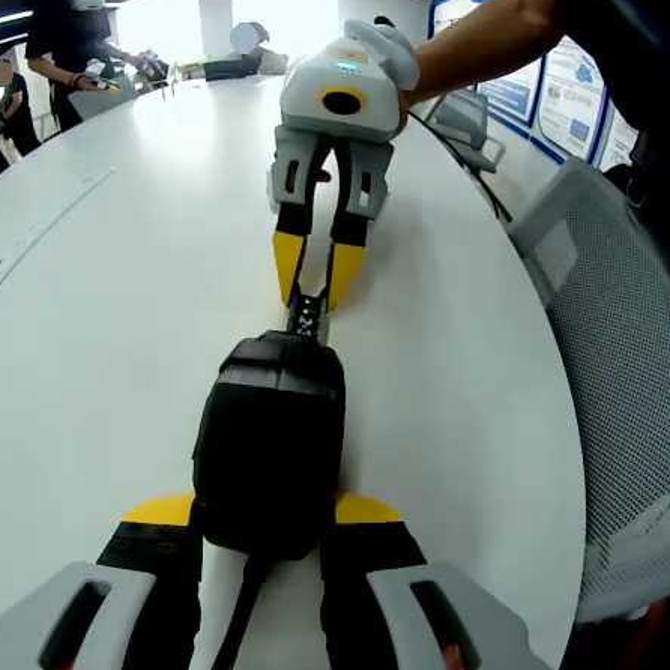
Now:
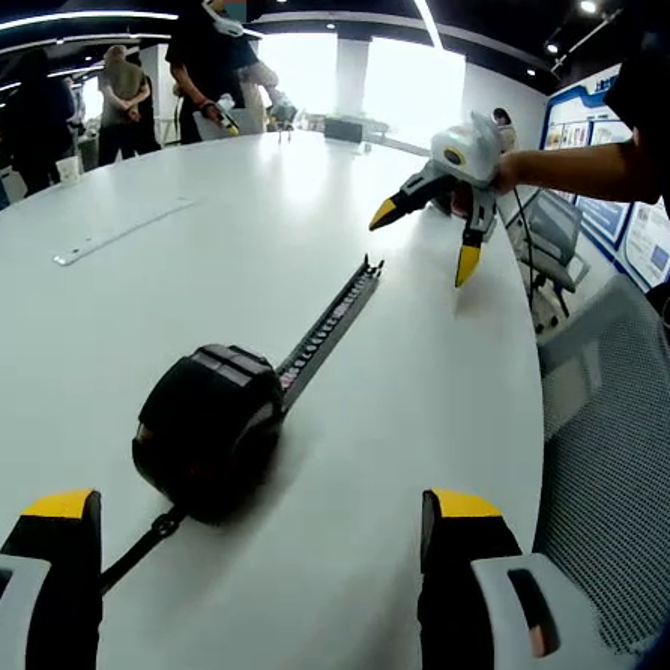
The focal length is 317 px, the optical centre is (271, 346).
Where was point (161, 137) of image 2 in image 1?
[40, 134]
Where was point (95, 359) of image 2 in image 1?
[64, 399]
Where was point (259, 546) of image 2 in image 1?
hidden
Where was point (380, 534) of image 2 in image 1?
[452, 468]
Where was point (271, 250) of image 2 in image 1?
[205, 203]
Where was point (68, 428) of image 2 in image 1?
[75, 498]
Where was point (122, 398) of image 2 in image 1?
[118, 435]
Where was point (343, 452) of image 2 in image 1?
[385, 401]
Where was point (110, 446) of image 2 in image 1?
[135, 499]
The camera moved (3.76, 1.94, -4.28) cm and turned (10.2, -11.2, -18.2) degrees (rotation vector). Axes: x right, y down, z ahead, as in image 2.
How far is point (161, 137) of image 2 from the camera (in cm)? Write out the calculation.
In image 1: (40, 134)
Lens distortion: too large to triangulate
Depth by eye ≈ 374.3 cm
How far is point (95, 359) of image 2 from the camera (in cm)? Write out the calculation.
In image 1: (64, 399)
Lens distortion: too large to triangulate
Depth by eye ≈ 25.1 cm
